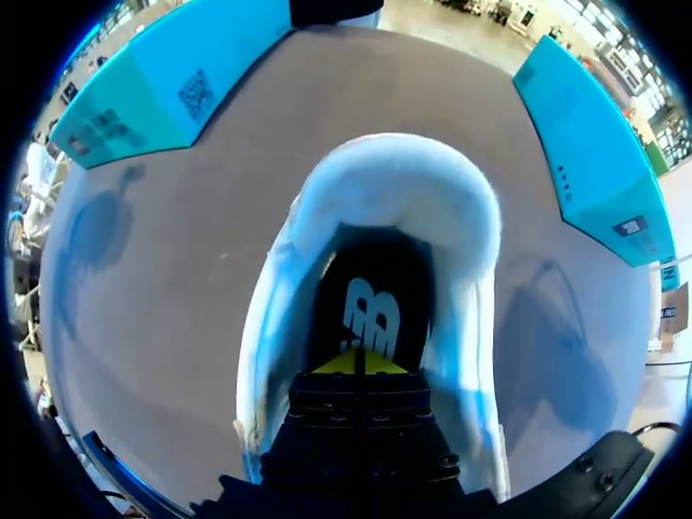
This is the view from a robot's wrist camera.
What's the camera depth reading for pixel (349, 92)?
18.3 centimeters

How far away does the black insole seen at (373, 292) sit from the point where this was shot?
10.1 centimeters

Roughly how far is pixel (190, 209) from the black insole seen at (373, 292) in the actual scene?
16.5 centimeters

